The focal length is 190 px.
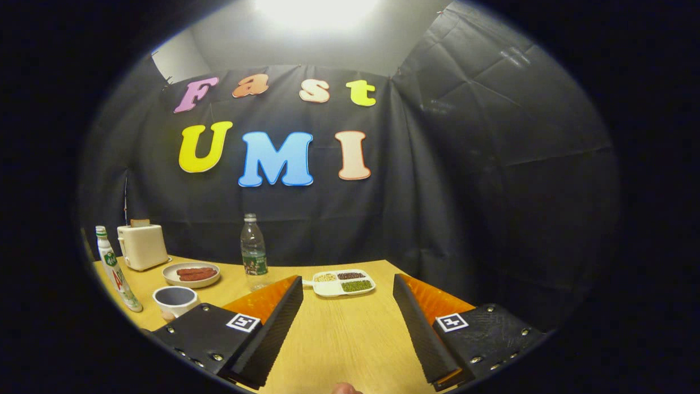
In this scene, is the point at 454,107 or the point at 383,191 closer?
the point at 454,107

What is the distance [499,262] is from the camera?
46.0 centimetres

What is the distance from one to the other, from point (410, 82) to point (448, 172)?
2.092ft

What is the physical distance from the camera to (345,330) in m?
0.235

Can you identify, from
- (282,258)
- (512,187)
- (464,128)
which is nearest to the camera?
(512,187)

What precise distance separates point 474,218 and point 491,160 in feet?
0.844

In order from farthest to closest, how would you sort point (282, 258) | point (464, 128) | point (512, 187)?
point (282, 258) → point (464, 128) → point (512, 187)

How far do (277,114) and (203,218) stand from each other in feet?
2.224

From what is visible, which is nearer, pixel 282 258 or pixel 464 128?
pixel 464 128

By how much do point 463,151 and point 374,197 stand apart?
459 millimetres

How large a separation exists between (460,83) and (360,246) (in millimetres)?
959

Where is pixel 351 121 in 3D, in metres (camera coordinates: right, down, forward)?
(0.006, -0.445, 0.877)

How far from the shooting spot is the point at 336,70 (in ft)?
2.982

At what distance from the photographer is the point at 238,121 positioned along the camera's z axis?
29.59 inches

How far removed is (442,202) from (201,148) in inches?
46.77

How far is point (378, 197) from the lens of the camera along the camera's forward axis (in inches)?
33.69

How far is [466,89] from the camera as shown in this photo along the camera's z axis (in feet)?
1.691

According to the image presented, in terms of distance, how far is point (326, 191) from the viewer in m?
0.818

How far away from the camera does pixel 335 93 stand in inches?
34.81

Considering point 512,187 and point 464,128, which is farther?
point 464,128

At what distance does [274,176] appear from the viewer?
774 mm

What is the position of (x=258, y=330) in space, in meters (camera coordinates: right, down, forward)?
(-0.046, 0.075, 0.059)

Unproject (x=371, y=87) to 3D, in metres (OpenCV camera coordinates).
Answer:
(0.122, -0.757, 0.924)
